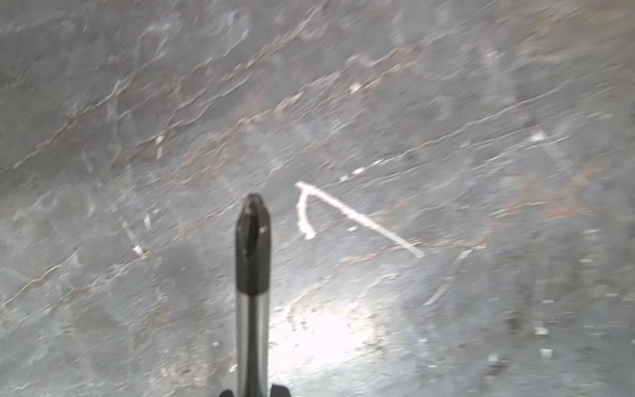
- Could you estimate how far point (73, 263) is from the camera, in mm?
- 154 mm
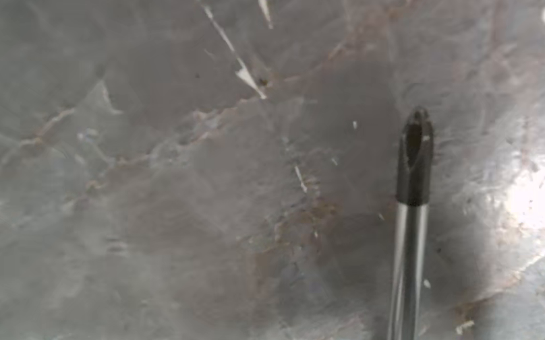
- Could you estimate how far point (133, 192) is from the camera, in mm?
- 100 mm
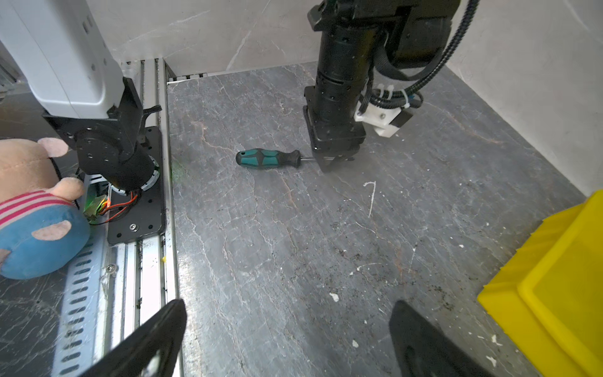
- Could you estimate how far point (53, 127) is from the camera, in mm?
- 206 mm
